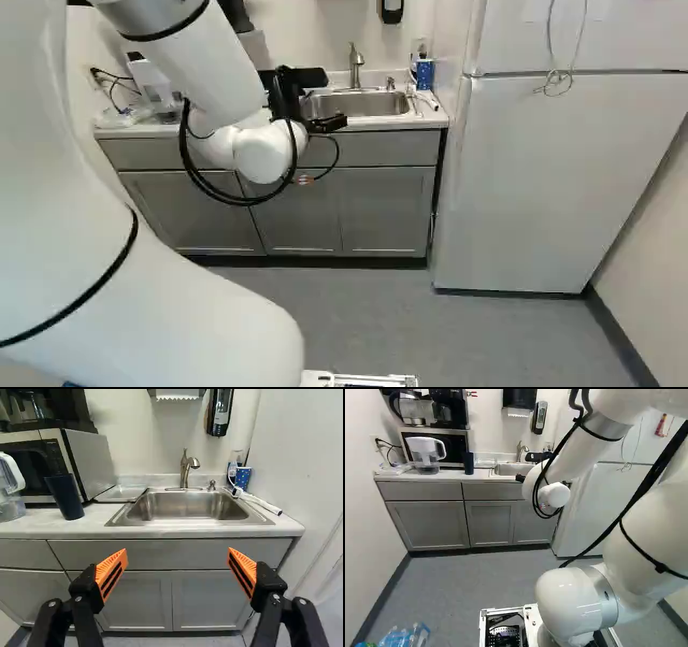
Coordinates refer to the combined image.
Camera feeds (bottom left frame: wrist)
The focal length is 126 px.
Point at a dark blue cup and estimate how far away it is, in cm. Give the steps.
Pixel: (65, 497)
Edges: (55, 500), (77, 489)
Size in the image = √((77 - 55)² + (500 - 489)²) = 25 px
Real size ≈ 8.0 cm
Depth = focal length · real size / size in the image = 126 · 8.0 / 25 = 40.3 cm
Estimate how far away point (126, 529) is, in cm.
42.4
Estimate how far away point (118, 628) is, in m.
0.684
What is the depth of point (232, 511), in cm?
64.4
